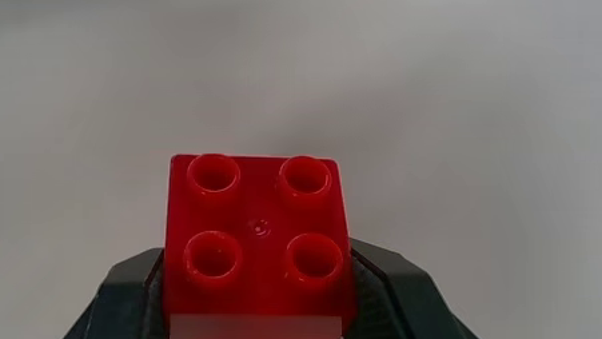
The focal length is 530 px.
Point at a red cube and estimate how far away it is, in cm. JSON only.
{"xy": [259, 303], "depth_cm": 8.1}
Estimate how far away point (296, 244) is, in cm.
8.4
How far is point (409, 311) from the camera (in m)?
0.07
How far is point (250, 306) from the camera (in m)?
0.08
